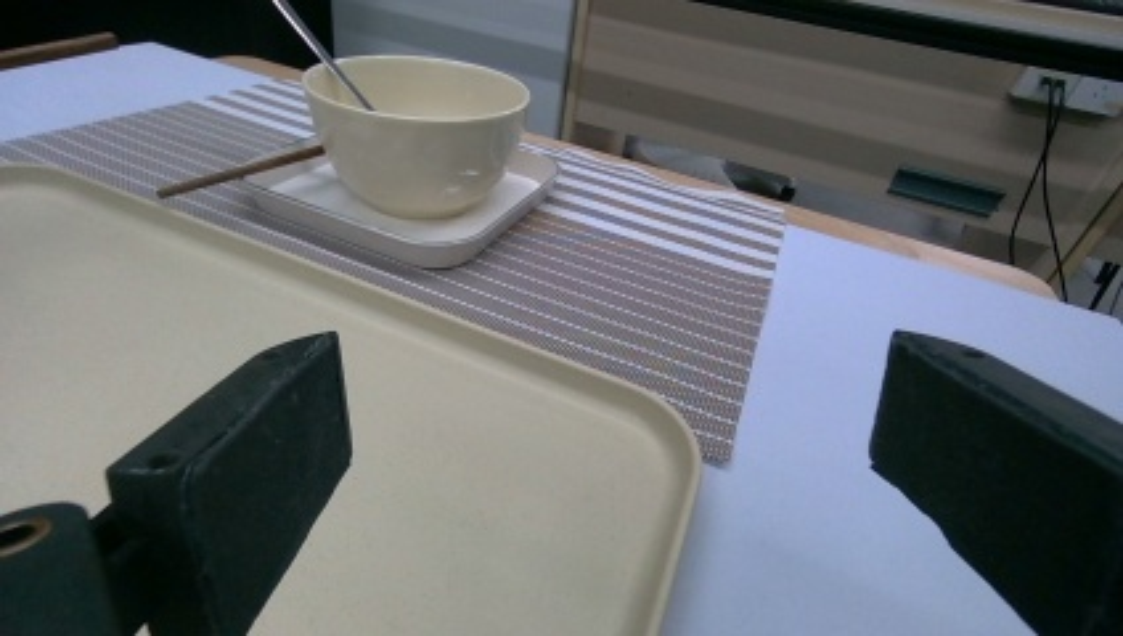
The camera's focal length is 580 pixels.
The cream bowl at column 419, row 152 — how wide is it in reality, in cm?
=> 10
